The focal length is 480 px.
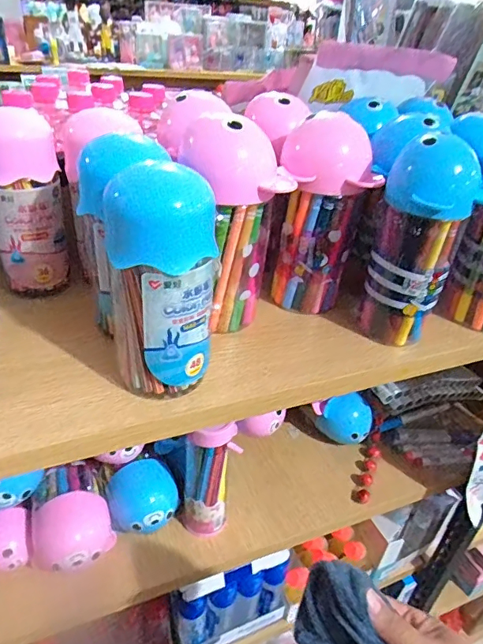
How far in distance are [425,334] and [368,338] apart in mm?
59

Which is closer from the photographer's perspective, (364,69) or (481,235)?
(481,235)

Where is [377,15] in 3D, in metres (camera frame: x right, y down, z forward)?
(0.670, -1.510, 2.350)

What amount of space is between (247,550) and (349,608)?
25.8cm

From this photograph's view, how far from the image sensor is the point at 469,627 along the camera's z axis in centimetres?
120.6

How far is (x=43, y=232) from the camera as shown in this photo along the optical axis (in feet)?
1.55

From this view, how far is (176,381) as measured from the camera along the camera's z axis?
38.5 cm

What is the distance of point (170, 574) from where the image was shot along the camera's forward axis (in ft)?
1.72

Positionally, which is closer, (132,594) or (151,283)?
(151,283)

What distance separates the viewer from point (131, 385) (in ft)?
1.30

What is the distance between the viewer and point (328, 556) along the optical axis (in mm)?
687

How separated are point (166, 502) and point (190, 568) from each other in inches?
3.17

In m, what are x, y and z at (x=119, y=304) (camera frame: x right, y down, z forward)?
(-0.094, -0.014, 0.368)

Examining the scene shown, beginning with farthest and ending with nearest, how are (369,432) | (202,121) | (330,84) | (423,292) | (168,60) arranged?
(168,60)
(369,432)
(330,84)
(423,292)
(202,121)

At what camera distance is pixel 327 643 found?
324mm

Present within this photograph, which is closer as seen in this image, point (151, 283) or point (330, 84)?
point (151, 283)

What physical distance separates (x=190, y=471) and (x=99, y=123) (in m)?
0.38

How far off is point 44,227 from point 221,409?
0.25m

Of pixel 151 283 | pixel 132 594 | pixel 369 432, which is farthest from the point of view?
pixel 369 432

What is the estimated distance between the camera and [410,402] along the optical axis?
0.66 meters

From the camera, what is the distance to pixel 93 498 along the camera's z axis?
0.52 m

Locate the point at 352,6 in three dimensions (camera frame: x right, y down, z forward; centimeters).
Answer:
(54.2, -154.2, 233.3)
